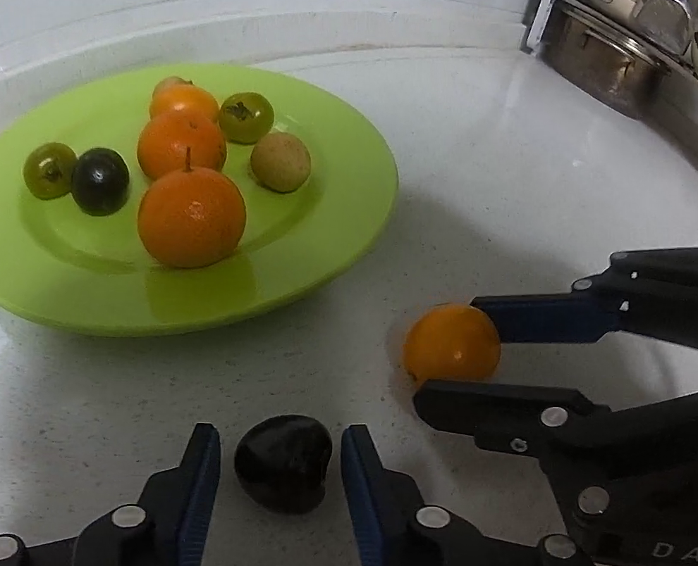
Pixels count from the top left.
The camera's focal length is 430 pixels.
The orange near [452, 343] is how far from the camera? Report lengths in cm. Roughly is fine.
14
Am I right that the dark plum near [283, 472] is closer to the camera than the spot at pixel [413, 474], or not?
Yes.
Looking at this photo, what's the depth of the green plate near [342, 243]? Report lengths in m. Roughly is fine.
0.17
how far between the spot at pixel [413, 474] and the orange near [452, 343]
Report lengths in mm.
45
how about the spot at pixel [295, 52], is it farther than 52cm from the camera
No.
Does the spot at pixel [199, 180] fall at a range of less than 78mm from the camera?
No.
